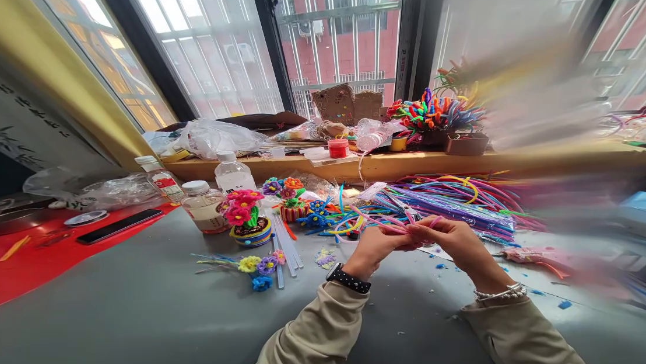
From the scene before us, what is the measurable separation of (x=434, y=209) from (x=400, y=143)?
321mm

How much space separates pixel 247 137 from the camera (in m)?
0.73

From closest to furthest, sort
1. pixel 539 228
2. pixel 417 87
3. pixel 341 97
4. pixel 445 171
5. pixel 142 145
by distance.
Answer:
pixel 539 228 → pixel 445 171 → pixel 142 145 → pixel 417 87 → pixel 341 97

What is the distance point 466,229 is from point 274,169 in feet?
1.85

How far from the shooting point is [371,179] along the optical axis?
23.99 inches

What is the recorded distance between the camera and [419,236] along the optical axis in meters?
0.24

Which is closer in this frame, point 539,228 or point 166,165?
point 539,228

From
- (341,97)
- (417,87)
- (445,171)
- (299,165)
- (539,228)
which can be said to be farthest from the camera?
(341,97)

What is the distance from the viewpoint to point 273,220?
0.48m

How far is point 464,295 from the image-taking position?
232 millimetres

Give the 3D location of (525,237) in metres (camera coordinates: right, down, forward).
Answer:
(0.423, 0.153, 0.328)

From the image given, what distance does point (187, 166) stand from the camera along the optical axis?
758mm

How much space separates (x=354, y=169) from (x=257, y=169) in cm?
32.9

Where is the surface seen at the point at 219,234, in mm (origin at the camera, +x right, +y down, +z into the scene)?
(-238, 164, 457)

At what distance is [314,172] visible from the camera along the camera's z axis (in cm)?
63.1

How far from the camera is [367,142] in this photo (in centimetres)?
54.9

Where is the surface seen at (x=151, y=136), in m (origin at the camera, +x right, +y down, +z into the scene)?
(-0.794, -0.281, 0.994)

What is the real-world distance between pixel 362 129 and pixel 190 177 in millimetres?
688

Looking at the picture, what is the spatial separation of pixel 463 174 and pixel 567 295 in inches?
15.29

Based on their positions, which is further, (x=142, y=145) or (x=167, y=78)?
(x=167, y=78)

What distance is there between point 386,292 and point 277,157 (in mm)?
569

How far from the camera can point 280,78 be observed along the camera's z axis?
1049 millimetres

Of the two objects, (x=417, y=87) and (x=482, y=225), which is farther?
(x=417, y=87)
